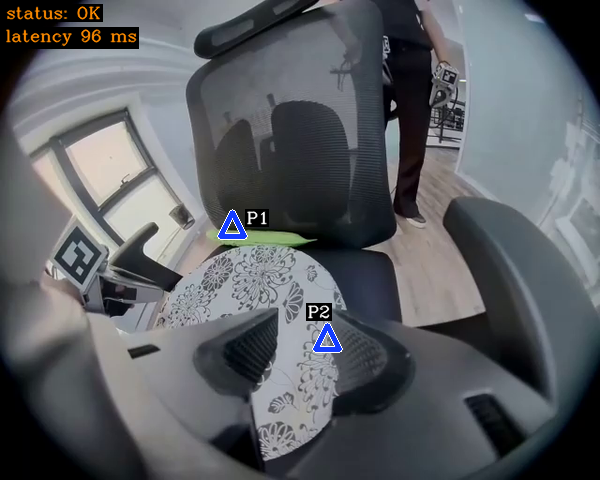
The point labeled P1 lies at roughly 373 mm from the camera.
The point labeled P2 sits 159 mm from the camera.
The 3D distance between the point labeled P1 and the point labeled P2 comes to 356 mm.
